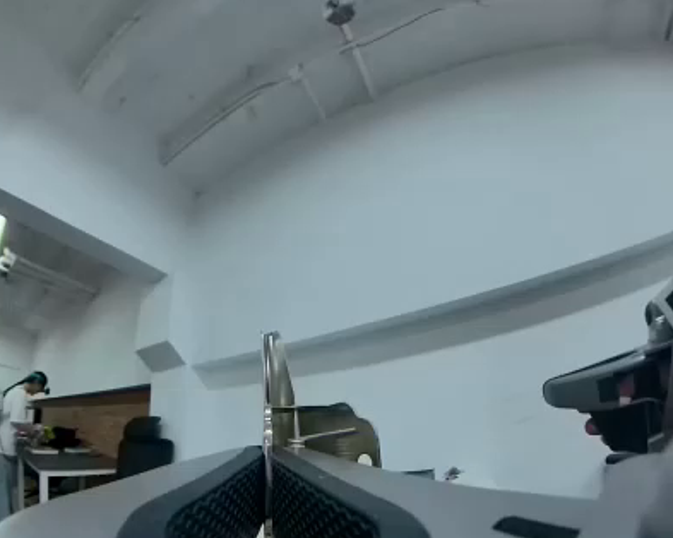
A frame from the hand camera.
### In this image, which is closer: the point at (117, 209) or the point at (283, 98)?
The point at (117, 209).

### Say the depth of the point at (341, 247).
1.39 meters.

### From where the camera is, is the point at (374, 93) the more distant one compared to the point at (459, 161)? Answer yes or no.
Yes.

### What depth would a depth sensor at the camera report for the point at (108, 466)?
1.13 meters.

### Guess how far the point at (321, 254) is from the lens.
1.41 meters.

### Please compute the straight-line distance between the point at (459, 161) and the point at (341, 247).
0.78 meters.

